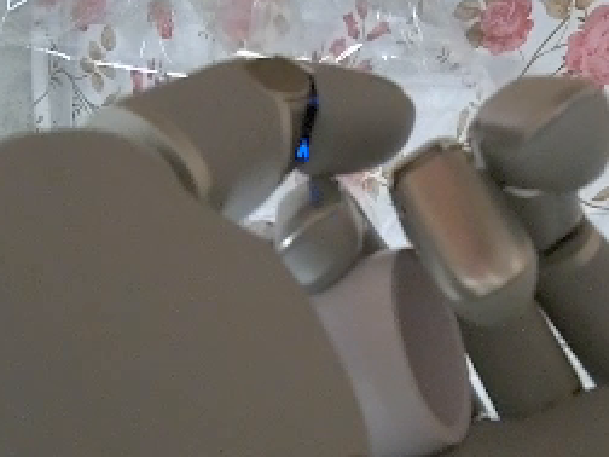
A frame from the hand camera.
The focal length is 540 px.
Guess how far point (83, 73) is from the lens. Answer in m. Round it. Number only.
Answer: 0.73
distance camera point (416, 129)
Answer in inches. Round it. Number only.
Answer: 20
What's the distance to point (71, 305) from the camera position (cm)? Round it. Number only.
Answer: 5
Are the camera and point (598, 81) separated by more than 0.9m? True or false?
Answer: false
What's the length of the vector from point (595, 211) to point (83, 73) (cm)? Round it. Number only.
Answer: 61
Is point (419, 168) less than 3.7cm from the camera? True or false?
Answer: false
